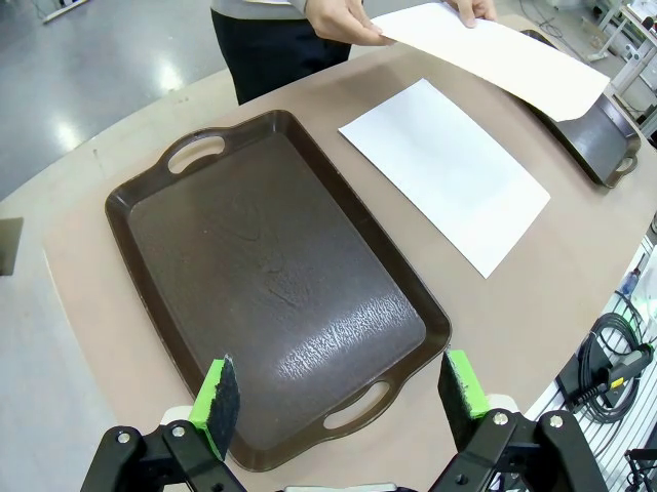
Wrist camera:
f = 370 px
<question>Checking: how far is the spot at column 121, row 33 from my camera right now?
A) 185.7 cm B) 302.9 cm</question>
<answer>A)</answer>
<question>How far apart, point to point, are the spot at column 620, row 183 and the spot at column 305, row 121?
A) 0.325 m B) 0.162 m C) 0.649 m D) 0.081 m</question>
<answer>C)</answer>
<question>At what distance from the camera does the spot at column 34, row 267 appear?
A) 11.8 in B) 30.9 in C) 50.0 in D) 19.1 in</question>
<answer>C)</answer>
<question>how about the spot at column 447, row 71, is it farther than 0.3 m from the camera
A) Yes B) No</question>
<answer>A)</answer>
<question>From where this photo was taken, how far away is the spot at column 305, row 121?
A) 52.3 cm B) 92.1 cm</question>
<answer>A)</answer>
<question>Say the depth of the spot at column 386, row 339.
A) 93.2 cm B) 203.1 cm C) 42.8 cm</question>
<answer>C)</answer>
